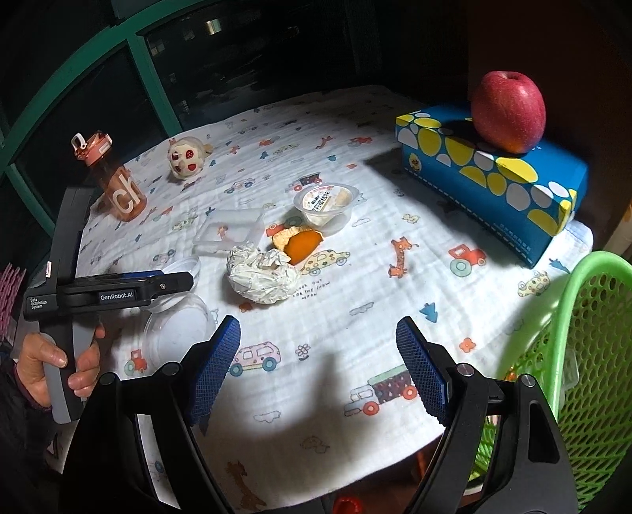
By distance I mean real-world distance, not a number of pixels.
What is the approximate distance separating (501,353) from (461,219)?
0.155 m

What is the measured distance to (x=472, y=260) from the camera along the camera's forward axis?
20.2cm

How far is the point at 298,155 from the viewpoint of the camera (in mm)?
404

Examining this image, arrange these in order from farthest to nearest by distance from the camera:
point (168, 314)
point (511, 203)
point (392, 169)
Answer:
point (392, 169) > point (168, 314) > point (511, 203)

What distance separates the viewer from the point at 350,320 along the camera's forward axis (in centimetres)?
19.9

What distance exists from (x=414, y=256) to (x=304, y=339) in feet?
0.426

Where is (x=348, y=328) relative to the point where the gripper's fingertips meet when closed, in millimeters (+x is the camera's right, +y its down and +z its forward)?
(24, 24, 65)

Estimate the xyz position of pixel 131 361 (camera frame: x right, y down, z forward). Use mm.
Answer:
(-224, 128, 207)

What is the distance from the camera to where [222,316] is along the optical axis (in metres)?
0.229

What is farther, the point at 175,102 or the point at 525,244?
the point at 175,102

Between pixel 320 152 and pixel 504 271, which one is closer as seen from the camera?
pixel 504 271

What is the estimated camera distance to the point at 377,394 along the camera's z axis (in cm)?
15.4

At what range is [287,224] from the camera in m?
0.294

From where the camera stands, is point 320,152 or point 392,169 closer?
point 392,169

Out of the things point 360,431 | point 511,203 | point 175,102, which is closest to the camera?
point 360,431

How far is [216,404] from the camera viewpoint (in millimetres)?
169

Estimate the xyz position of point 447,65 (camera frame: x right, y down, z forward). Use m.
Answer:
(0.306, -0.448, 0.383)

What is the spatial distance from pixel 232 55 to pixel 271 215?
53.7 centimetres

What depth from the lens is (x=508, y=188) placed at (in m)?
0.162

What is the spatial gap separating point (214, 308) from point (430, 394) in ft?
0.735

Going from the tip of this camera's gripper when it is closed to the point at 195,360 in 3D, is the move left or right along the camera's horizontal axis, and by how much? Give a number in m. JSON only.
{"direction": "left", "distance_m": 0.046}

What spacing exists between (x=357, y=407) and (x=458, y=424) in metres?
0.124

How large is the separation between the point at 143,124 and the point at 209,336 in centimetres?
64.1

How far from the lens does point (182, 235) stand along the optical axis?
329mm

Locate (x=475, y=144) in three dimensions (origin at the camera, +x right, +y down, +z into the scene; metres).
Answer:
(0.154, -0.108, 0.184)

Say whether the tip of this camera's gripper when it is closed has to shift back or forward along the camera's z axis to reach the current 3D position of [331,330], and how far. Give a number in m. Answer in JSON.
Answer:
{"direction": "forward", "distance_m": 0.068}

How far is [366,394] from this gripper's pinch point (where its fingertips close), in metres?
0.079
